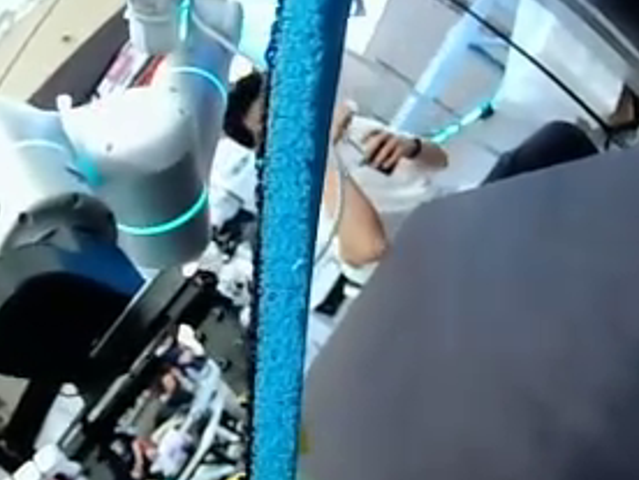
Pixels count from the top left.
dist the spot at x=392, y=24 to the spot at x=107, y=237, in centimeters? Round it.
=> Close to 398 cm.
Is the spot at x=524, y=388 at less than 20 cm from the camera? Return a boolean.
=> false
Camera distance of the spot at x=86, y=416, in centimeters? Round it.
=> Roughly 24 cm from the viewpoint.
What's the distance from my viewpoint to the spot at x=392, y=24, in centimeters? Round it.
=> Close to 377 cm.
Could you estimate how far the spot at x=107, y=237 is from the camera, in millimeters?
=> I'd say 298 mm.
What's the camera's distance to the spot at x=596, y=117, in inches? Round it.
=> Close to 66 in.
